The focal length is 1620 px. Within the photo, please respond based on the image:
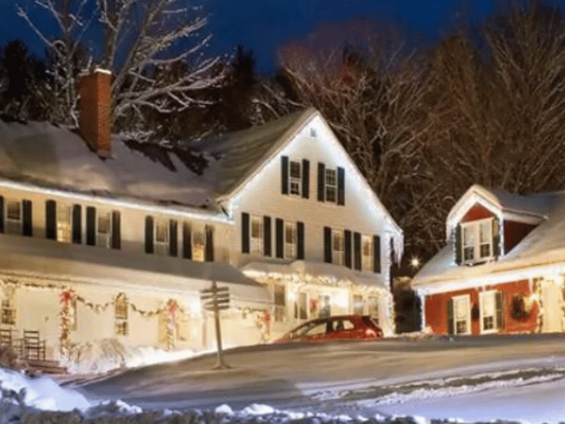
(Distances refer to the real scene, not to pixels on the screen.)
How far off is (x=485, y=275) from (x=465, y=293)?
131 centimetres

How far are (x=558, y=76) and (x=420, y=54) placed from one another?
788 centimetres

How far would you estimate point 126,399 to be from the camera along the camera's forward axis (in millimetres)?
26206

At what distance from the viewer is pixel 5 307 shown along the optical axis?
137ft

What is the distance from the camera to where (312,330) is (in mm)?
42252

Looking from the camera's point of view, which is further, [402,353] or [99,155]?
[99,155]

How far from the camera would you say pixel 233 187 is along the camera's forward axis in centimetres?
4918

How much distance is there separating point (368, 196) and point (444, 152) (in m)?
9.75

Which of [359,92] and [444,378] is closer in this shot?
[444,378]

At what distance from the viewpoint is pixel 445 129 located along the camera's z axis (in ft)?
205

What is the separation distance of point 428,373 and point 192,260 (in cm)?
2224

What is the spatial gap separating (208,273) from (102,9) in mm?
15882

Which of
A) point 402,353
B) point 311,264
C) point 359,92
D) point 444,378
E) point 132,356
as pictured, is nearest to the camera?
point 444,378

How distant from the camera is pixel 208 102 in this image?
66.7 m

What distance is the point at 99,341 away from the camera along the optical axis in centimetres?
4163

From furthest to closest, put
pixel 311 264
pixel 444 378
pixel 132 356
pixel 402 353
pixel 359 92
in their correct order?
pixel 359 92, pixel 311 264, pixel 132 356, pixel 402 353, pixel 444 378

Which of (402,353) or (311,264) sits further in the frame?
(311,264)

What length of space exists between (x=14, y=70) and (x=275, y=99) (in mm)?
14515

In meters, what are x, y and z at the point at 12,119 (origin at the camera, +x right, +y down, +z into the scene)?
(-8.02, -2.76, 47.92)

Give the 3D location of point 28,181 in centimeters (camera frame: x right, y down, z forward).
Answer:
(-693, -82, 4390)

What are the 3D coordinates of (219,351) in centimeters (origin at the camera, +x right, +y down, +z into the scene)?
(-117, 256, 2971)

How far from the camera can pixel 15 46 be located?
260ft

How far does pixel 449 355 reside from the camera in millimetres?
28566
